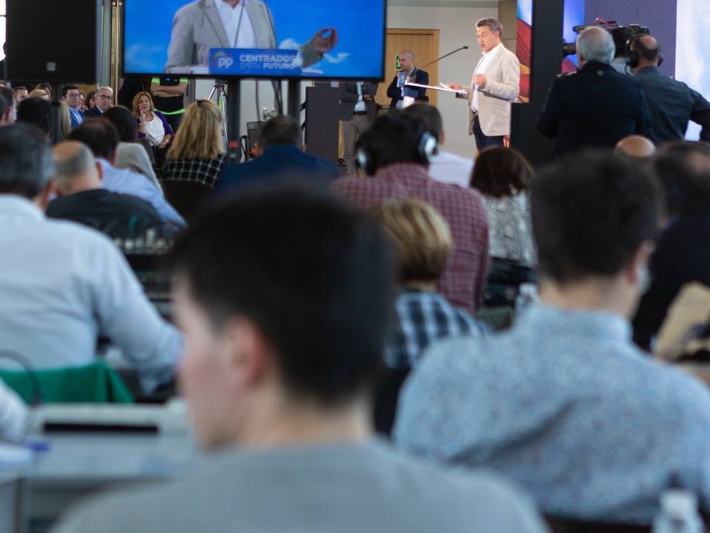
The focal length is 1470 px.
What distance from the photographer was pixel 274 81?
841 centimetres

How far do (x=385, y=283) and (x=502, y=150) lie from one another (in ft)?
15.0

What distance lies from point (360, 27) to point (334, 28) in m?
0.14

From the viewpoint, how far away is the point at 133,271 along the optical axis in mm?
4515

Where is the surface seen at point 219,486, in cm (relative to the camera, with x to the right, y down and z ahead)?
(-10, 16, 104)

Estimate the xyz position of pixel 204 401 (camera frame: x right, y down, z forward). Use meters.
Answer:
(-0.12, 0.10, 1.13)

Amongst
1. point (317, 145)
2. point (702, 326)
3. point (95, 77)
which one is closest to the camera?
point (702, 326)

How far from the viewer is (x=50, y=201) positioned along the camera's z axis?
202 inches

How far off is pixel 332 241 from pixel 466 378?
87 centimetres

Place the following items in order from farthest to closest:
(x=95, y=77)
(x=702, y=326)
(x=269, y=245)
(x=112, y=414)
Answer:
(x=95, y=77)
(x=702, y=326)
(x=112, y=414)
(x=269, y=245)

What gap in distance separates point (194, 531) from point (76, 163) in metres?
4.19

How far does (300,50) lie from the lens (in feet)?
26.2

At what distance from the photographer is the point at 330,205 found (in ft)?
3.74

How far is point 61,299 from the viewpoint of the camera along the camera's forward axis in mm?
3352

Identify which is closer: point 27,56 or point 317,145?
point 27,56

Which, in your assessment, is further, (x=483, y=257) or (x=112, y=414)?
(x=483, y=257)

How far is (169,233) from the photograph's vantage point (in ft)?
15.3

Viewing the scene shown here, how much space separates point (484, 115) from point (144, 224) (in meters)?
8.55

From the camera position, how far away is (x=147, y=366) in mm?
3398

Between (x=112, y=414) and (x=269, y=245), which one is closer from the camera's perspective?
(x=269, y=245)

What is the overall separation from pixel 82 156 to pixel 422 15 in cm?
1286

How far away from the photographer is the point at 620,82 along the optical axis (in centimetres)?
758

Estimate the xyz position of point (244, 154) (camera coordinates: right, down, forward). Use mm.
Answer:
(-868, -878, 11494)
